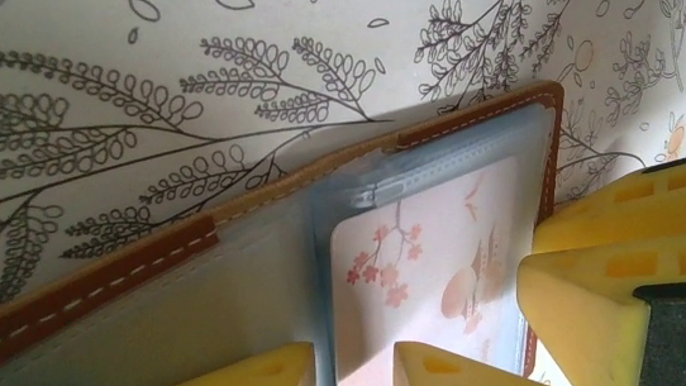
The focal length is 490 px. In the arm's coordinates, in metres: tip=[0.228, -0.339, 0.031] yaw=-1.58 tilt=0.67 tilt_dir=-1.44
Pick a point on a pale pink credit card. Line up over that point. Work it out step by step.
Pale pink credit card: pixel (422, 265)
Going straight down, the gripper lands at: (342, 352)
Offset right in the image ~ 0.022 m
Offset up in the image ~ 0.012 m
Image right, in the arm's axes = (cos(yaw), sin(yaw)) = (cos(-1.58), sin(-1.58)) = (-0.009, -1.000)
Image up, in the arm's axes = (-sin(yaw), cos(yaw)) = (1.000, -0.009)
Move = offset right * image right + offset up * image up = 0.022 * (-0.009, -1.000) + 0.012 * (1.000, -0.009) = (0.012, -0.022) m
New position = tip + move = (0.228, -0.339) + (0.012, -0.022) = (0.240, -0.361) m
Length of the move = sqrt(0.012**2 + (-0.022)**2) = 0.025 m
Already lined up (within 0.02 m)? 0.025 >= 0.02, so no
